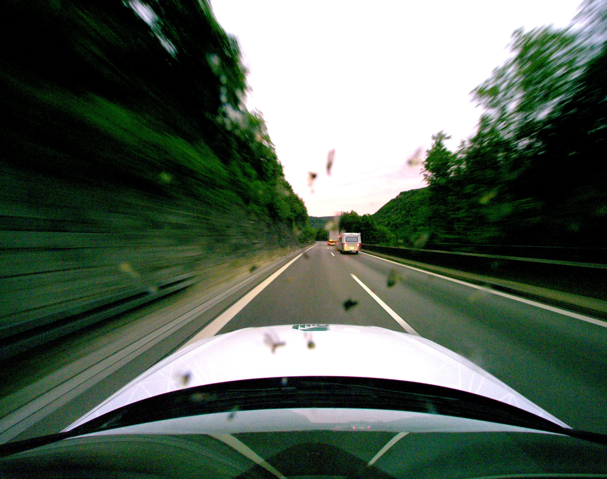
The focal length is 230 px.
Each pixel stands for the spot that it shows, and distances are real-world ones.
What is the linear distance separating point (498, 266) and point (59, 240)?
1093cm

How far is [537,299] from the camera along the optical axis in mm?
5556

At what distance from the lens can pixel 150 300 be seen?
426cm

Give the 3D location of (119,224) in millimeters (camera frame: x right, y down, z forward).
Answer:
(-3661, -262, 4407)

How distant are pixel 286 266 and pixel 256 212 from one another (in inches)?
228

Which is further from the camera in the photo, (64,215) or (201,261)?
(201,261)

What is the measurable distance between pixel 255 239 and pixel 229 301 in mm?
8429

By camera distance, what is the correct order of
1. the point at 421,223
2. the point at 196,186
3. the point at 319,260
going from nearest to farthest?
the point at 196,186 < the point at 319,260 < the point at 421,223

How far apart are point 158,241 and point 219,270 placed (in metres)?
2.67

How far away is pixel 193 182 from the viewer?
8.51 m

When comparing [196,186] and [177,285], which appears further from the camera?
[196,186]

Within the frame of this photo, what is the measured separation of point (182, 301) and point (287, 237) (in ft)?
73.9

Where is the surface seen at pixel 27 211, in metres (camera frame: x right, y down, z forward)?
(-3.73, -0.35, 3.02)

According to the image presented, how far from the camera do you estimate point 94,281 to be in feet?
11.6

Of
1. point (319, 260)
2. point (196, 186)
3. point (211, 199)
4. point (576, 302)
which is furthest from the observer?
point (319, 260)

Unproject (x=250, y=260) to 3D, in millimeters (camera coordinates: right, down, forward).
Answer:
(-2903, 1104, 11567)

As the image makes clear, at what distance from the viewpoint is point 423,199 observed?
41773 mm

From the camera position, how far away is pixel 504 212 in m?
15.8

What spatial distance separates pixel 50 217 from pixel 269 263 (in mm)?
11919

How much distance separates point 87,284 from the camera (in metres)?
3.43

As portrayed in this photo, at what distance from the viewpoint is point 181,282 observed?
5.52 m

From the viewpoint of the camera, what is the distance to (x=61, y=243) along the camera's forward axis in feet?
10.8
